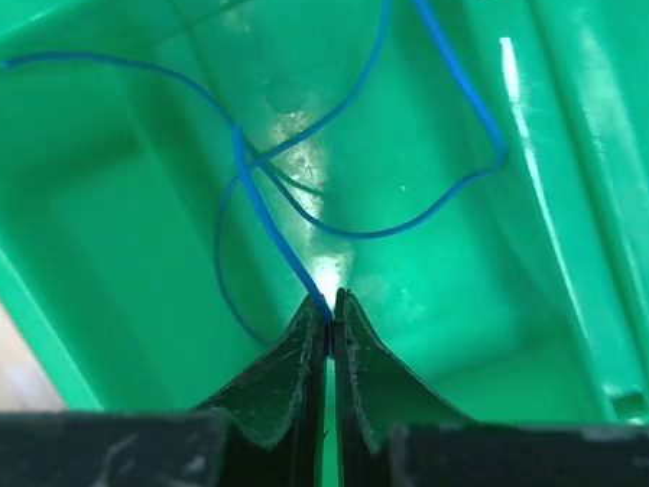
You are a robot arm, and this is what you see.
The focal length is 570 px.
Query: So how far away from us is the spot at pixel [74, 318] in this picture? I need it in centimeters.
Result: around 12.6 cm
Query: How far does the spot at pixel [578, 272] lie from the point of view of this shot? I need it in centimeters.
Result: around 10.5 cm
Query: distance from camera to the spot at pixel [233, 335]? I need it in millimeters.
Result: around 197 mm
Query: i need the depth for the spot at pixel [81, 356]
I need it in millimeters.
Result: around 126 mm
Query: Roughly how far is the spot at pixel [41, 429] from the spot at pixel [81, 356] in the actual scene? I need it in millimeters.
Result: around 99 mm
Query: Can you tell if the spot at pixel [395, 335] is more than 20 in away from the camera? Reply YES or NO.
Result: NO
